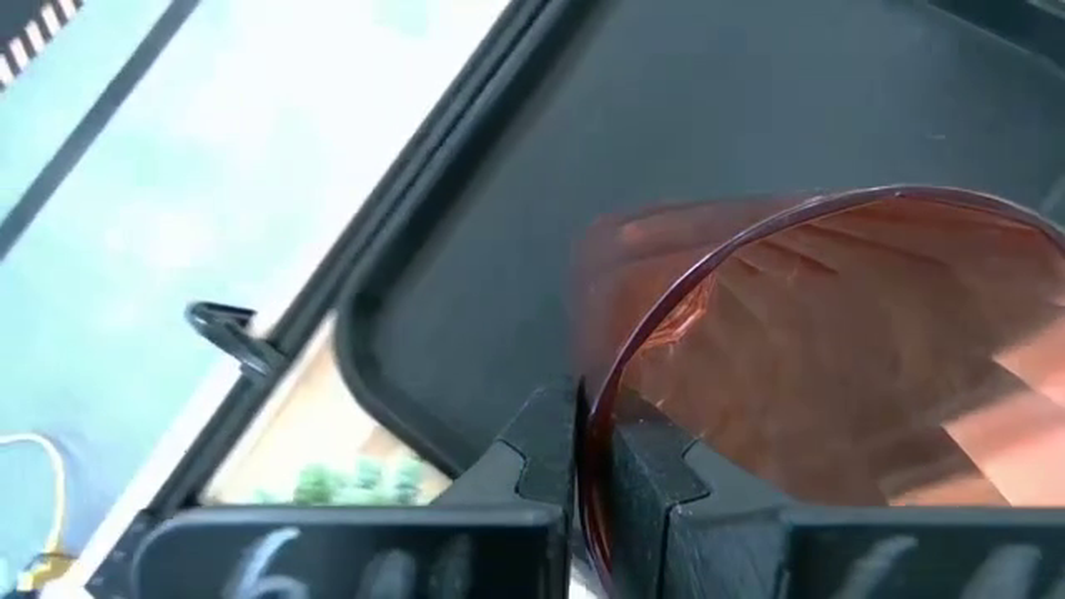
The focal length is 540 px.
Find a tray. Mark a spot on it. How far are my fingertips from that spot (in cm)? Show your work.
Where the fingertips would meet: at (585, 398), depth: about 11.0 cm
Tray: at (704, 99), depth: about 36.3 cm
Forward = object depth - fingertip depth = 36.3 - 11.0 = 25.3 cm
Right of the fingertips: about 10.4 cm
Down from the fingertips: about -15.8 cm
Total distance = sqrt(forward^2 + right^2 + down^2) = sqrt(25.3^2 + 10.4^2 + (-15.8)^2) = 31.6 cm
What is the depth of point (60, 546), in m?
1.253
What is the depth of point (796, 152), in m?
0.350
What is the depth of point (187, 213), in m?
1.362
